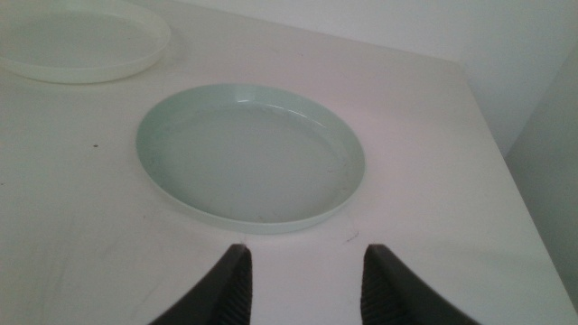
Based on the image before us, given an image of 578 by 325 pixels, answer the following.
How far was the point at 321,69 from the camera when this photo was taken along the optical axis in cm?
50.8

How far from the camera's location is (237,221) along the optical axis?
27.2 centimetres

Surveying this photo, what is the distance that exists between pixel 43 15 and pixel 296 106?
0.320 metres

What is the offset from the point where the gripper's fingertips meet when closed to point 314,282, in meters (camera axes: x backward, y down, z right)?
(-0.148, 0.047, 0.010)

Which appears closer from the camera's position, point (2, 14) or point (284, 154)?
point (284, 154)

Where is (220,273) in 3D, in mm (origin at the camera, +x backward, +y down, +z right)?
(-95, 26, -16)

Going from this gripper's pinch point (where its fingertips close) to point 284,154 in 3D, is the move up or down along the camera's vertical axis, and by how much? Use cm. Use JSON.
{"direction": "up", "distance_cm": 3.8}

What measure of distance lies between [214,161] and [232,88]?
0.099 meters

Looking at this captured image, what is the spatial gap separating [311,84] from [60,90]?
25.5cm

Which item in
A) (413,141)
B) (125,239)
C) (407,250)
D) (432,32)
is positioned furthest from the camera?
(432,32)

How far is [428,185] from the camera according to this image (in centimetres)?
36.7

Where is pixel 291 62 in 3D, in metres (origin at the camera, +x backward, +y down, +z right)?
(-0.508, -0.123, 0.002)

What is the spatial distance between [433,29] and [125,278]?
0.521 m

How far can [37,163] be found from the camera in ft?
0.982

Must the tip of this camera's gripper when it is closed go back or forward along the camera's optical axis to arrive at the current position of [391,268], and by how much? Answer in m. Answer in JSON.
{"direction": "back", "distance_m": 0.021}

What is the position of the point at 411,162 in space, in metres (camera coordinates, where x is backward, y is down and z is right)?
(-0.389, 0.001, 0.116)

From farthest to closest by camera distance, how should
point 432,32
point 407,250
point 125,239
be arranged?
1. point 432,32
2. point 407,250
3. point 125,239

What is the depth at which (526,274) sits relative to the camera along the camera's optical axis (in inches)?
12.03

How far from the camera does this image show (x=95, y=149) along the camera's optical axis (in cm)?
32.1

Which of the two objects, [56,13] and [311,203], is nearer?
[311,203]

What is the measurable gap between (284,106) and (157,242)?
0.199 metres

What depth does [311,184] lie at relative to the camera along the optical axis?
33.7 centimetres

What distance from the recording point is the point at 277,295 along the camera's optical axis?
25.3 cm

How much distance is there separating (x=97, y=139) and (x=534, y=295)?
34.9 cm

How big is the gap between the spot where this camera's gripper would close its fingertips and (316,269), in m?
0.161

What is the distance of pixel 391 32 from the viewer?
590mm

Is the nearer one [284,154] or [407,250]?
[407,250]
